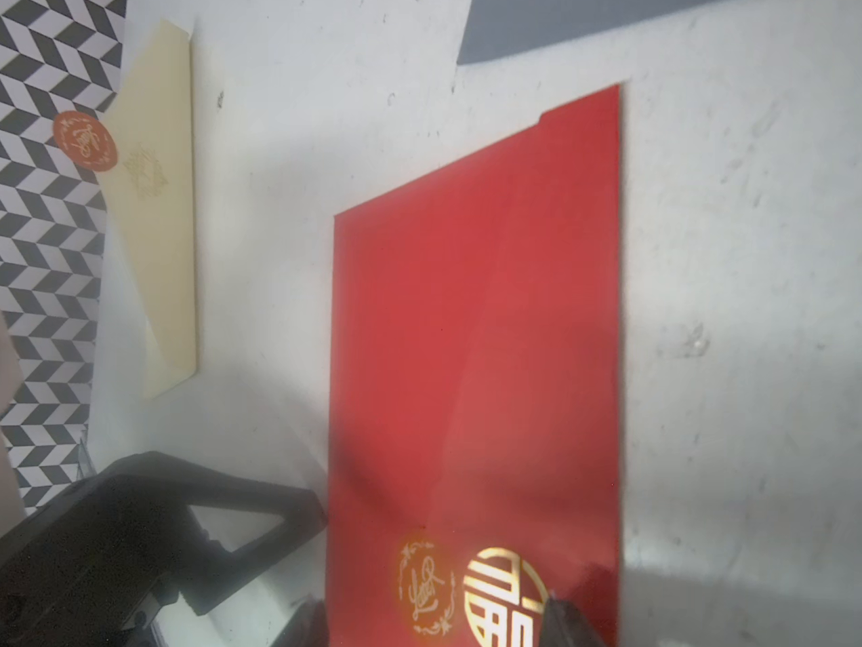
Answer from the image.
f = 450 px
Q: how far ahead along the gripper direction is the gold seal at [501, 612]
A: 0.4 inches
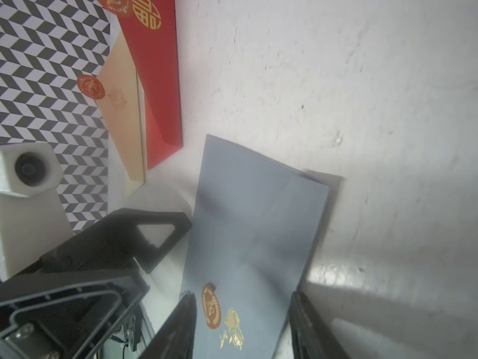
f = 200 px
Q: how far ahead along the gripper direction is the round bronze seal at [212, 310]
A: 1.3 inches
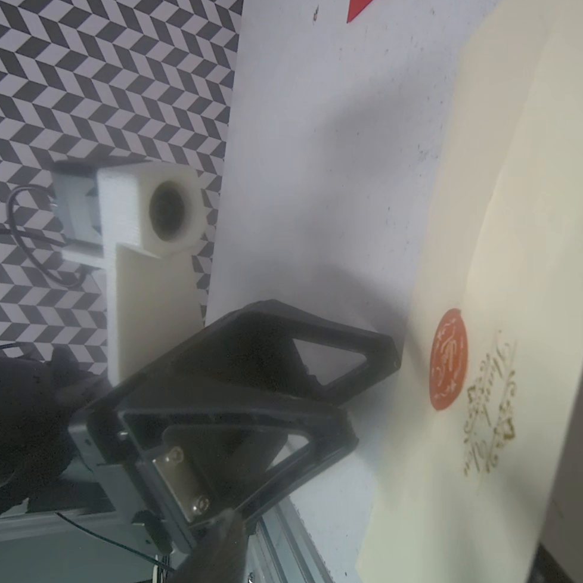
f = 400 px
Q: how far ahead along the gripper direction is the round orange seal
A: 1.9 inches
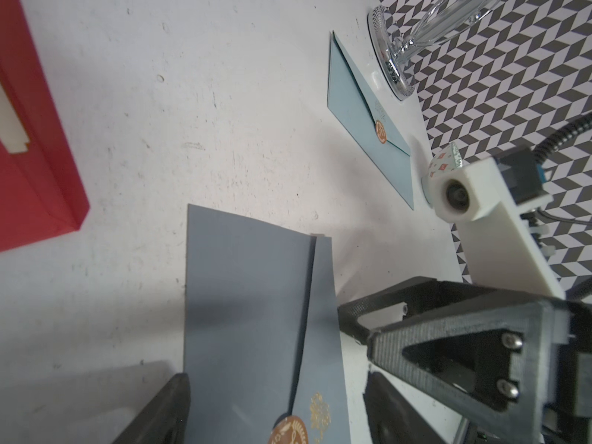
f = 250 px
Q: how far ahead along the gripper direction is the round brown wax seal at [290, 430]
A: 0.5 inches
